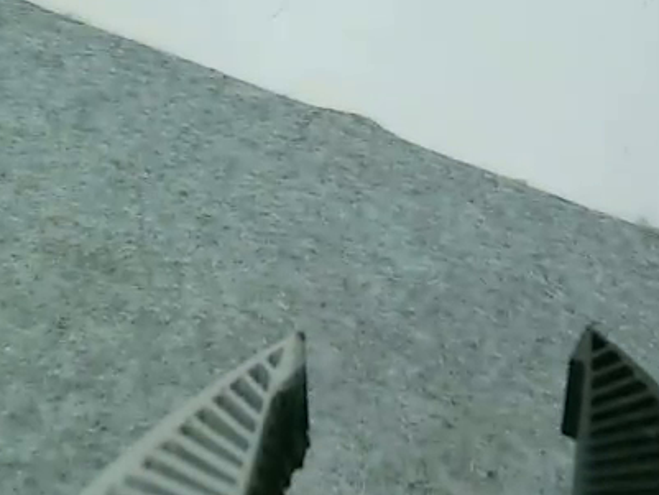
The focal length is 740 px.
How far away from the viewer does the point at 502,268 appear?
0.371 meters

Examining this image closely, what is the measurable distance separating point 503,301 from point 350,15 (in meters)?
0.185

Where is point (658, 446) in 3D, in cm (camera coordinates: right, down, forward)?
(4.2, 2.6, 9.3)

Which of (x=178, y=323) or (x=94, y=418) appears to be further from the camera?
(x=178, y=323)

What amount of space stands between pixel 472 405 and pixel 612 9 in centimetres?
22.1

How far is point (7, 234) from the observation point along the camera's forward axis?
31.5 centimetres

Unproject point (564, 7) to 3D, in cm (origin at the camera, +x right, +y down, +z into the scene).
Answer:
(12.4, -12.7, 38.0)

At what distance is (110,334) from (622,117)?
29.2cm

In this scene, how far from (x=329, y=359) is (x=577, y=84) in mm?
218

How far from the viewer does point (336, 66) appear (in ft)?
1.437

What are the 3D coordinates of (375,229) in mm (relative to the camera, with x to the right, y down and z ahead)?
(23, -9, 372)

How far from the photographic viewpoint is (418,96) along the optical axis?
433 millimetres

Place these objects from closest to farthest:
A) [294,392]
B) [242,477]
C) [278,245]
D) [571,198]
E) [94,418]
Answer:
[242,477]
[294,392]
[94,418]
[278,245]
[571,198]

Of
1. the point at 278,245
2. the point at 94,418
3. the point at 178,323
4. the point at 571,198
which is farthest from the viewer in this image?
the point at 571,198

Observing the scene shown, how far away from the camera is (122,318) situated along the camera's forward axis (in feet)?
0.966

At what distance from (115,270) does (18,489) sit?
0.101m

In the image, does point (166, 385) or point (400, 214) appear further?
point (400, 214)

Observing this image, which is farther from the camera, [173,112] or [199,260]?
[173,112]

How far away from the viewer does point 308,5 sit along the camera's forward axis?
0.422m

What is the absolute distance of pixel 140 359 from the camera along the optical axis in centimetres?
28.1

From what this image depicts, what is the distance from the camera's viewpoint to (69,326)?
0.286m

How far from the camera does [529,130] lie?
42.4cm

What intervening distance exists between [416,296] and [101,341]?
5.39 inches
